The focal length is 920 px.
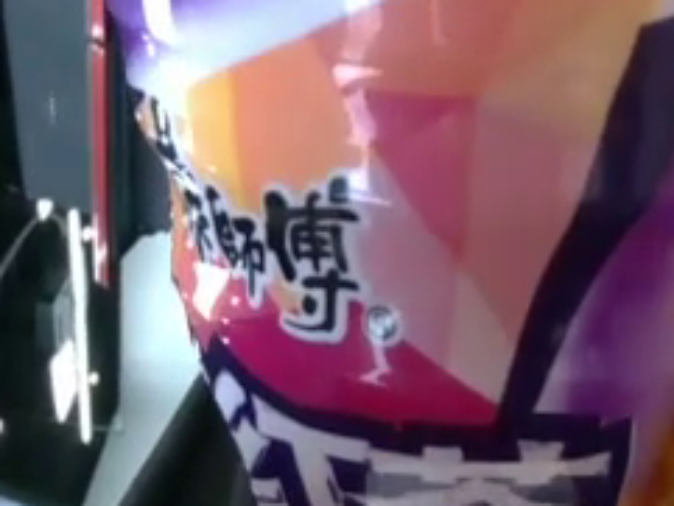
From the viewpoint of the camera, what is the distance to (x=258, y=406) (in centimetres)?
7.4

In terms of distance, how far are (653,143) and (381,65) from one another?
0.059 feet

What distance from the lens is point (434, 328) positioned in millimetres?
65

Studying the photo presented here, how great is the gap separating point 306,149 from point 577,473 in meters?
0.03

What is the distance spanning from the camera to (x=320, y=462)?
74 mm

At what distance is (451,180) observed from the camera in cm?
5.9

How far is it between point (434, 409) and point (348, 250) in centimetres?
1.4

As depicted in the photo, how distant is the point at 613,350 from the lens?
0.07 m

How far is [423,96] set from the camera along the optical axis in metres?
0.06

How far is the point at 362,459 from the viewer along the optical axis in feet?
0.24

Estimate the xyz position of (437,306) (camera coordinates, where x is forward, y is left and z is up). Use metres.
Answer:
(0.064, -0.007, -0.004)

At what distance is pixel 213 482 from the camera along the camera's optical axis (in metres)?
0.09

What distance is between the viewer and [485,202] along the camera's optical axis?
0.196 feet

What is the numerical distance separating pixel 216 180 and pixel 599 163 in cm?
2.6

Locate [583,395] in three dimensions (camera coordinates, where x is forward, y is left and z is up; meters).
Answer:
(0.067, -0.019, -0.011)

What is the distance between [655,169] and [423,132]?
0.050 ft

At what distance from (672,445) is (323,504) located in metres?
0.03

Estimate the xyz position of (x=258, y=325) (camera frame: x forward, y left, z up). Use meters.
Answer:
(0.070, 0.006, -0.006)
